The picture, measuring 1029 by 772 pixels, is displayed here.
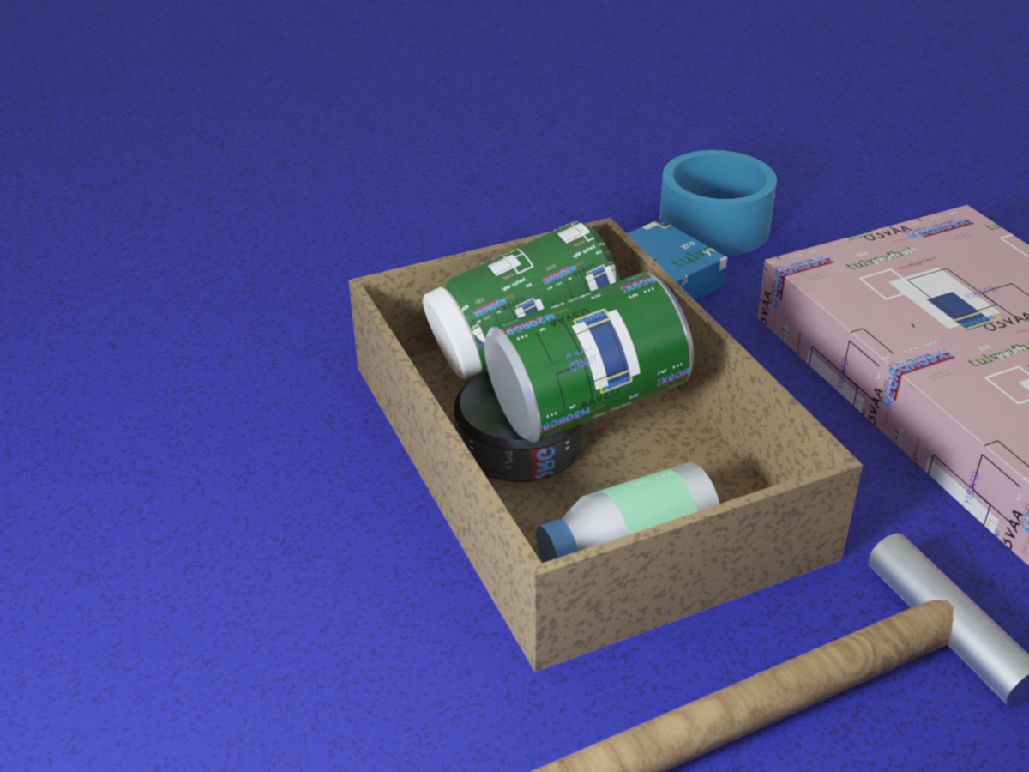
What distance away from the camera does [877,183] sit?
1089 mm

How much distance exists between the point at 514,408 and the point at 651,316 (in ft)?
0.33

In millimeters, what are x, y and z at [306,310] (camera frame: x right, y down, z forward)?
(-159, -57, 936)

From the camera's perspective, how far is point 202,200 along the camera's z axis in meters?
1.07

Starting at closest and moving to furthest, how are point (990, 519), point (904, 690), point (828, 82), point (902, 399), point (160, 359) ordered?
point (904, 690) < point (990, 519) < point (902, 399) < point (160, 359) < point (828, 82)

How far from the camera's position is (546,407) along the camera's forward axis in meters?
0.71

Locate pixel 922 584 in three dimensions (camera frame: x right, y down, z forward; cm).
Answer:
(22.5, 11.0, 67.7)

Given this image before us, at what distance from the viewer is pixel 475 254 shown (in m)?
0.86

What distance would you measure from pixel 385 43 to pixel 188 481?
717 millimetres

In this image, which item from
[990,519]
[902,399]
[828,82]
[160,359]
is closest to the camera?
[990,519]

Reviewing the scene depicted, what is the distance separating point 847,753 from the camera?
0.62m

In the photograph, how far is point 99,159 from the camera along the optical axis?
3.727ft

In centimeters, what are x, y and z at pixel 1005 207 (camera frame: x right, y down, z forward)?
(42.2, -15.4, 105.4)

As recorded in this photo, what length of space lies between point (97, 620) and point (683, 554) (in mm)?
331

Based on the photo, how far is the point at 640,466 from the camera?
2.586 ft

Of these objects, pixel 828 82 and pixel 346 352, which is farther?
pixel 828 82

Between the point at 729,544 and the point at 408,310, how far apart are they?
0.30 m

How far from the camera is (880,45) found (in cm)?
133.4

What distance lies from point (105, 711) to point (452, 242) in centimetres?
49.8

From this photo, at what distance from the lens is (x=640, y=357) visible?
0.72 meters

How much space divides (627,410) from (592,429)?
3.2cm

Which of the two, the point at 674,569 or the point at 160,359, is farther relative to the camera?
the point at 160,359

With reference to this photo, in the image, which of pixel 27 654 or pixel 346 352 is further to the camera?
pixel 346 352
